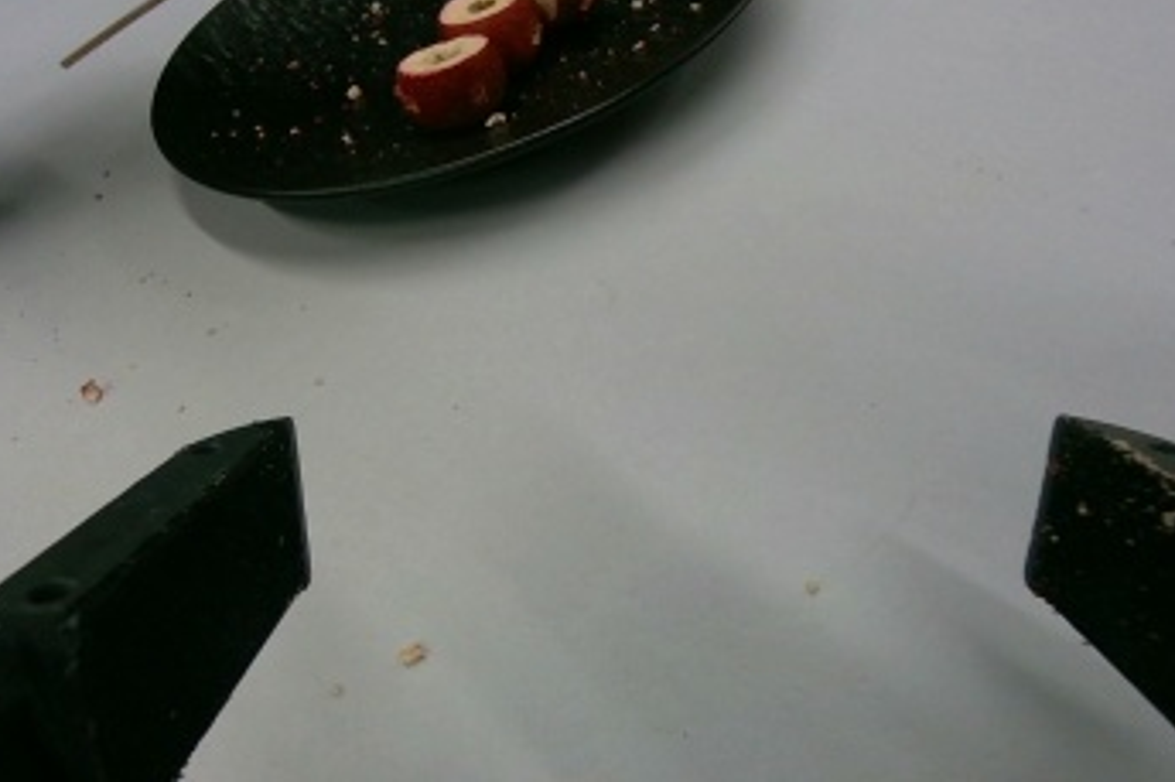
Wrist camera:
The plate seen at x=278, y=124 is offset from the thin wooden skewer seen at x=148, y=5, in the camera's directions, by 12 centimeters to the right, 10 centimeters down and 13 centimeters back.
direction to move the thin wooden skewer seen at x=148, y=5 to reach the red fruit seen at x=449, y=90, left or right: right
Pushing the thin wooden skewer seen at x=148, y=5 to the red fruit seen at x=449, y=90 moves it, in depth from the camera, closer
